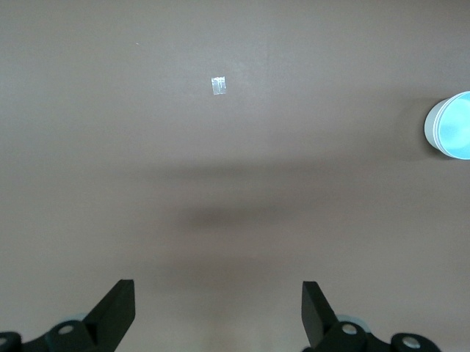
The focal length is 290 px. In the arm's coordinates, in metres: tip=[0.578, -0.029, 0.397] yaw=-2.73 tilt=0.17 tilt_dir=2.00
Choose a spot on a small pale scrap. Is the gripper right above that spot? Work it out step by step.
Small pale scrap: at (219, 88)
Going straight down, the gripper lands at: (230, 158)
Offset right in the image ≈ -0.018 m
Offset up in the image ≈ 0.131 m
Image right, in the arm's axes = (cos(yaw), sin(yaw)) = (cos(-2.73), sin(-2.73)) = (-0.916, -0.400)
Image up, in the arm's axes = (-sin(yaw), cos(yaw)) = (0.400, -0.916)
Move = offset right × image right + offset up × image up = -0.018 × (-0.916, -0.400) + 0.131 × (0.400, -0.916) = (0.069, -0.113) m
New position = tip + move = (0.578, -0.029) + (0.069, -0.113) = (0.647, -0.142) m
Length of the move = √(0.069² + (-0.113)²) = 0.132 m
Lined up (within 0.02 m)? 0.132 ≥ 0.02, so no
